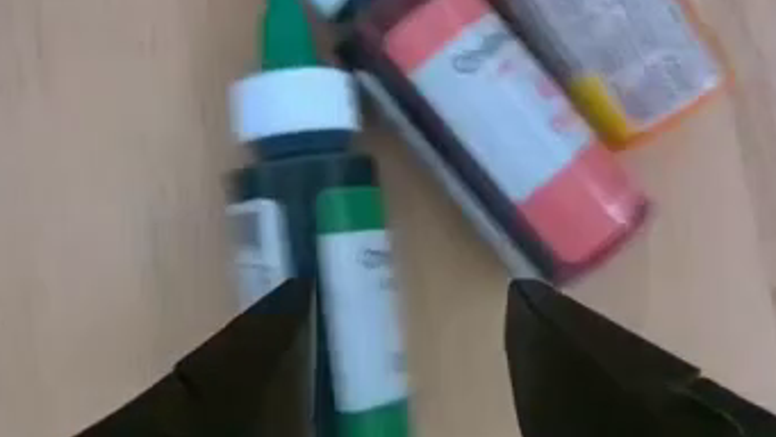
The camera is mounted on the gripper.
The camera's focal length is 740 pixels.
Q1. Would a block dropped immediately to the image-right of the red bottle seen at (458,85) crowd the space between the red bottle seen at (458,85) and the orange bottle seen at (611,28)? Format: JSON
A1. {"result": "yes"}

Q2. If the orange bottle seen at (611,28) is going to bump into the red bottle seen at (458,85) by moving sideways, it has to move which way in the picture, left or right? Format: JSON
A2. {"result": "left"}

